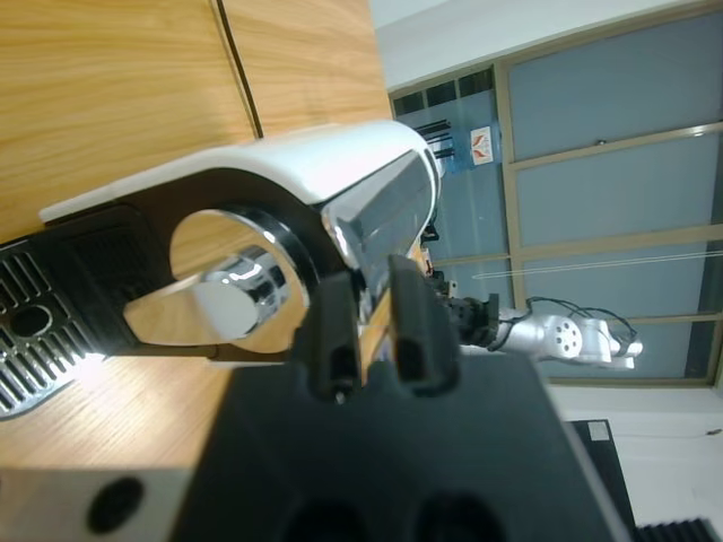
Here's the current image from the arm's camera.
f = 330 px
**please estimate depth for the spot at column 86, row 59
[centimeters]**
Along the camera's viewing axis, the spot at column 86, row 59 is 23.7 cm out.

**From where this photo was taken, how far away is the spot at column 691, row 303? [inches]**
The spot at column 691, row 303 is at a depth of 76.4 in.

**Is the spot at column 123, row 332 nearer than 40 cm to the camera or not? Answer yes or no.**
yes

